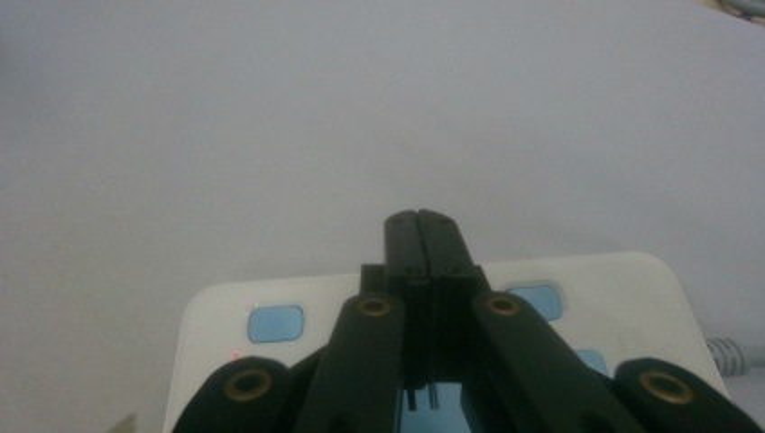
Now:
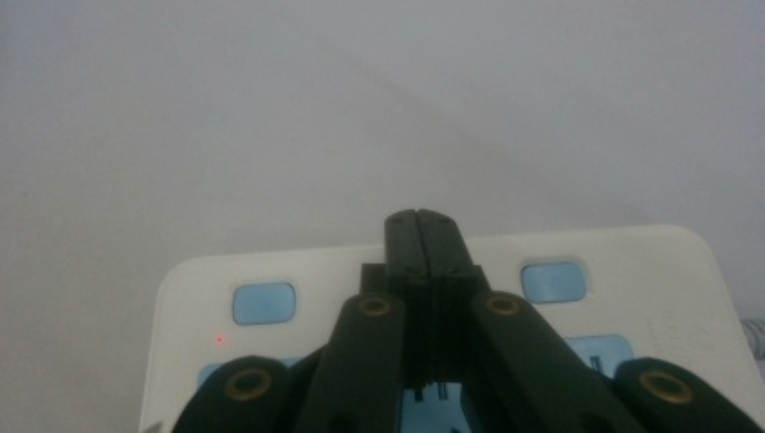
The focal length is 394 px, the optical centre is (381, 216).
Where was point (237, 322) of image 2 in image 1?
[251, 340]
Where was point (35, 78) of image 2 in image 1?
[82, 134]
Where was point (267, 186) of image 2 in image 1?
[280, 224]
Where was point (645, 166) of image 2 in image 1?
[620, 203]
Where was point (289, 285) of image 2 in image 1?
[298, 308]
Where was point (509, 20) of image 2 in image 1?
[494, 78]
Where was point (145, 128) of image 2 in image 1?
[174, 175]
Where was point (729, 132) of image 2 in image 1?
[696, 172]
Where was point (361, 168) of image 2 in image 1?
[364, 208]
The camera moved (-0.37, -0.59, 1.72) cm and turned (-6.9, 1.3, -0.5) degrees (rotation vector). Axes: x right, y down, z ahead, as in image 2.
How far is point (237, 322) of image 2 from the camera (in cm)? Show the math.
In image 1: (251, 340)
Lens distortion: small
Corrected for the turn = (251, 340) rotated by (6.9, -1.3, 0.5) degrees = (244, 289)
Shift in y = 289 - 322 = -33 px
Pixels from centre = 289 - 216 = 73 px
Depth = (focal length · move down - pixels from centre · move ahead) / shift = (394 · (-0.59) - 73 · 1.72) / (-33) = (-232.46 - 125.56) / (-33) = -358.02 / (-33) = 10.8 cm
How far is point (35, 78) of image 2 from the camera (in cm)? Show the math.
In image 1: (82, 134)
Lens distortion: small
Corrected for the turn = (82, 134) rotated by (6.9, -1.3, 0.5) degrees = (58, 78)
Shift in x = 58 - 35 = 23 px
Pixels from centre = 58 - 381 = -323 px
Depth = (focal length · move right - pixels from centre · move ahead) / shift = (394 · (-0.37) - (-323) · 1.72) / 23 = (-145.78 - (-555.56)) / 23 = 409.78 / 23 = 17.8 cm
